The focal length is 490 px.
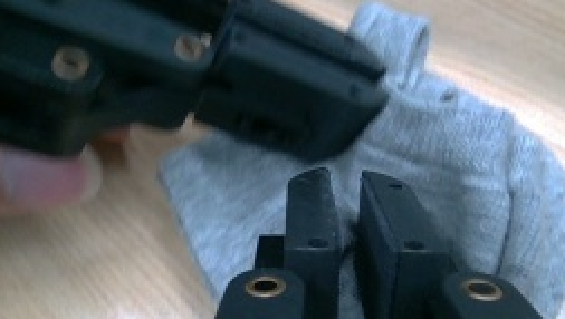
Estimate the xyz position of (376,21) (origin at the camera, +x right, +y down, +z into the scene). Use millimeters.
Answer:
(23, -34, 120)

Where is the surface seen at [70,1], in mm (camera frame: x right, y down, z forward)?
(-32, -24, 77)

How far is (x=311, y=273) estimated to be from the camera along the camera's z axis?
7.2cm

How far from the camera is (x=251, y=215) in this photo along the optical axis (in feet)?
0.343

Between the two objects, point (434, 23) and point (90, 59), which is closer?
point (90, 59)

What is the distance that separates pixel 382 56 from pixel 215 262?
0.194ft

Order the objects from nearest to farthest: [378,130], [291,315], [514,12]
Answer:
[291,315] → [378,130] → [514,12]

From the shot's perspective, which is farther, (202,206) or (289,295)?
(202,206)

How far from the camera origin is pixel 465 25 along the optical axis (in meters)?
0.153

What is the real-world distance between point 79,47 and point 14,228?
8.9 cm

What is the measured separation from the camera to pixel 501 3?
0.155 metres

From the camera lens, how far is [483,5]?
0.156 metres

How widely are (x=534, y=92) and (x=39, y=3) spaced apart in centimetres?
12.2

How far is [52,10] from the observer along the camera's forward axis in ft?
0.272

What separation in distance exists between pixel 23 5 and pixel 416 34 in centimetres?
8.1

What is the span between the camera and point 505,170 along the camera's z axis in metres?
0.092

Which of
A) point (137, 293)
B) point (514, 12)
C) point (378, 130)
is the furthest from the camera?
point (514, 12)

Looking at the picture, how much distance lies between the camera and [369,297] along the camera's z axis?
0.084 m

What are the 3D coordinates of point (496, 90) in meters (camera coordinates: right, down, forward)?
(0.061, -0.020, 0.137)

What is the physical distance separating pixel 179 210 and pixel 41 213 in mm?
56

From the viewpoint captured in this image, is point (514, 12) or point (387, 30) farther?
point (514, 12)

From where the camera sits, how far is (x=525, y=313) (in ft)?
0.199

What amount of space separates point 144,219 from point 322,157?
5.9 cm
